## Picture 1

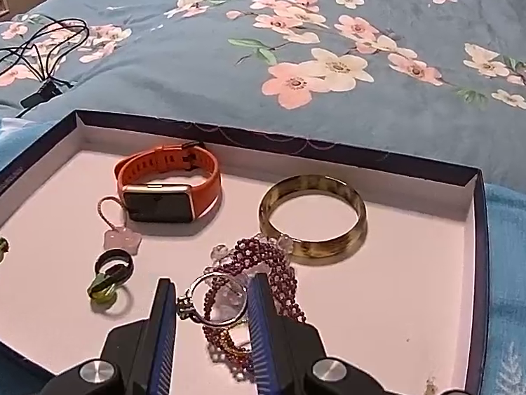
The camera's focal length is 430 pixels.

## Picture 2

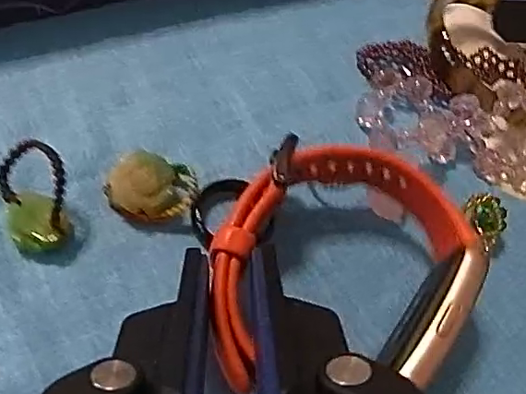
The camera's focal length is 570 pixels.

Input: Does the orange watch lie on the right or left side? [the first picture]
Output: left
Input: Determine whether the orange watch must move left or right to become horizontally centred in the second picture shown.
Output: left
